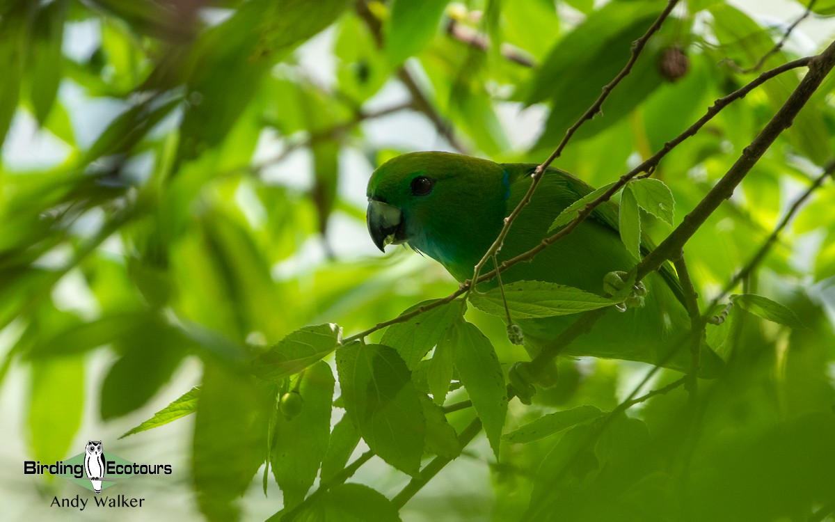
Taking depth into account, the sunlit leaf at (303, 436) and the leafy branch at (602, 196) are one hundred thirty-three millimetres apart.
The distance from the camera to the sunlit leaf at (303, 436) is three hundred fifty-seven millimetres.
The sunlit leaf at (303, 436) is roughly eighteen millimetres across.
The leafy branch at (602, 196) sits three hundred sixty-four millimetres from the camera.
